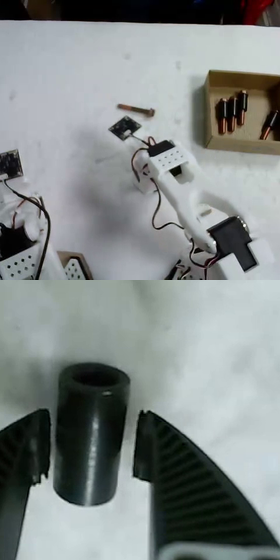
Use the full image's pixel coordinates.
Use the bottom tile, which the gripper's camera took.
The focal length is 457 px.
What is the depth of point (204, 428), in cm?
13.9
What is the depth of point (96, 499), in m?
0.138
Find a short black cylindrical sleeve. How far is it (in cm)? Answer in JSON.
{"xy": [91, 408], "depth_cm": 12.5}
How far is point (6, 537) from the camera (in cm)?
10.0
